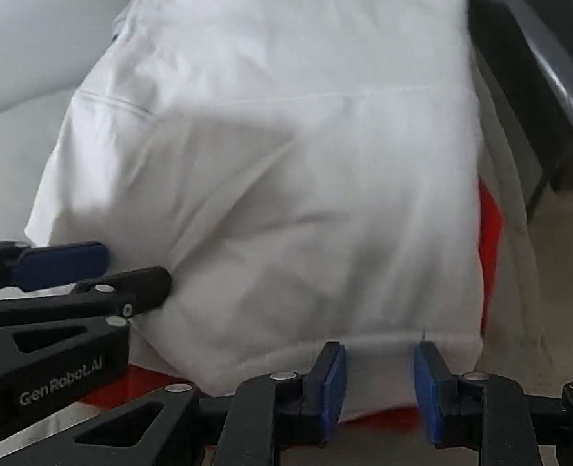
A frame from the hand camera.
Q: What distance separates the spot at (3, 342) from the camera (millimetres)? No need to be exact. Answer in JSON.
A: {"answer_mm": 104}
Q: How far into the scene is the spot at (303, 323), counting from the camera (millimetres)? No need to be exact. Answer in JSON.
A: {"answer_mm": 167}
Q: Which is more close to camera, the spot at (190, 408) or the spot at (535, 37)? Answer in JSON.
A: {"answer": "spot at (190, 408)"}
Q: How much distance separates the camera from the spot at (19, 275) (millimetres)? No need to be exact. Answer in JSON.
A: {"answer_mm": 168}
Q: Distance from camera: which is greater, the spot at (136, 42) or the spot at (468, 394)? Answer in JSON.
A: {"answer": "spot at (136, 42)"}
